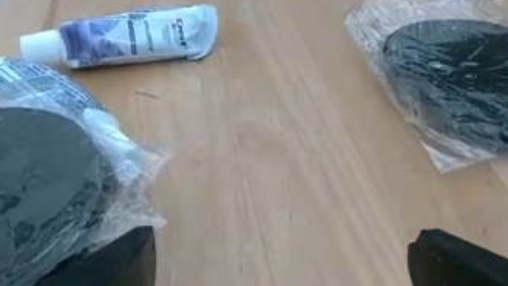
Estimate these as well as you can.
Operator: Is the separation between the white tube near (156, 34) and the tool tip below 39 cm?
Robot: yes
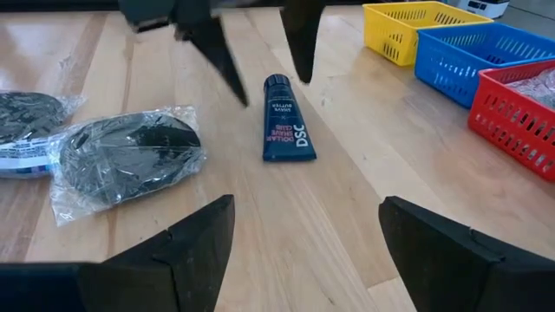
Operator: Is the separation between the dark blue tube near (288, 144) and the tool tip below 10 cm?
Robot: no
